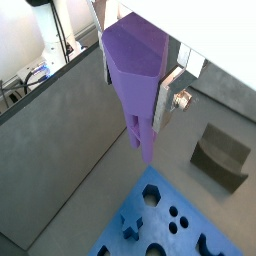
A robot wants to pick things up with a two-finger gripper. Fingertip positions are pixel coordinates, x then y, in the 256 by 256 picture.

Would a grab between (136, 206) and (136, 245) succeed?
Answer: Yes

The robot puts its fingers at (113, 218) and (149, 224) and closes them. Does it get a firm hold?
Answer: Yes

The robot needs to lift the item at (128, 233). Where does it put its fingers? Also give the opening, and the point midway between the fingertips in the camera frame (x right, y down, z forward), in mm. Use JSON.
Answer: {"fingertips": [[126, 251], [135, 202]], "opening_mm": 73, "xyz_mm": [13, 149, 320]}

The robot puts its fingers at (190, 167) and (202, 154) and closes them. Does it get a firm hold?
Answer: No

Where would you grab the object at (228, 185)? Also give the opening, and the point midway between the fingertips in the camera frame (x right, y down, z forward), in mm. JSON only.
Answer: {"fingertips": [[204, 173], [211, 153]], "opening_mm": 54, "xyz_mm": [221, 69, 415]}

